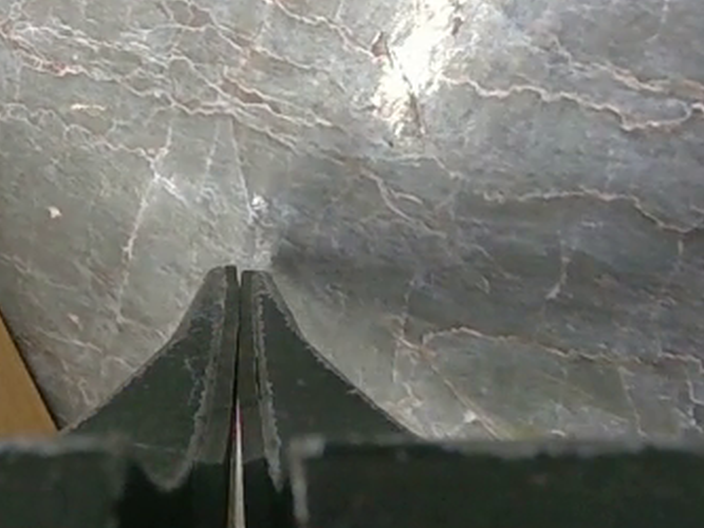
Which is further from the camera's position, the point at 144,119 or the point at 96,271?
the point at 96,271

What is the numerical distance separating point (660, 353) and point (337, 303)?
53 millimetres

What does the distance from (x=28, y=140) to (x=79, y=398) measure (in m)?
0.064

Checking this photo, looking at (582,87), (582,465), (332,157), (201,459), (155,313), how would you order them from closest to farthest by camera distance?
1. (582,465)
2. (201,459)
3. (582,87)
4. (332,157)
5. (155,313)

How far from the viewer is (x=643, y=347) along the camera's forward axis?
128mm

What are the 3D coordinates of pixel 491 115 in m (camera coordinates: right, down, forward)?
(0.021, -0.023, 0.127)

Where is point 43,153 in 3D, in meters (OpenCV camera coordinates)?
(-0.069, -0.025, 0.177)

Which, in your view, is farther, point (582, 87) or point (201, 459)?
point (582, 87)

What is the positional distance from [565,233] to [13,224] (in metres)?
0.129

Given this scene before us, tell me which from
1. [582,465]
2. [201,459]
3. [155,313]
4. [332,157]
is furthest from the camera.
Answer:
[155,313]

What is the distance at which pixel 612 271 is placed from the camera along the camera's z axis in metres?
0.126

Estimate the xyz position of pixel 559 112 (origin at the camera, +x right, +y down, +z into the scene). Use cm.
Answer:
(3.0, -2.2, 12.2)

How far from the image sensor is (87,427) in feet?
0.281

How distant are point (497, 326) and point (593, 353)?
0.048 ft

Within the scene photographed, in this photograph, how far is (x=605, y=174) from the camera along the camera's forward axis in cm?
12.2

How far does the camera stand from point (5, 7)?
0.168 m

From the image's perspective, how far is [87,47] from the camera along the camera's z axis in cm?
16.1

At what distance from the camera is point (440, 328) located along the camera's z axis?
0.144 m

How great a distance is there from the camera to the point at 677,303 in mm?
124

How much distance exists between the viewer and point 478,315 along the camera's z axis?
0.139 metres

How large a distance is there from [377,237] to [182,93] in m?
0.047

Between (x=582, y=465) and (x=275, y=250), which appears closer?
(x=582, y=465)

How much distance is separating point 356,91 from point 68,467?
0.108m
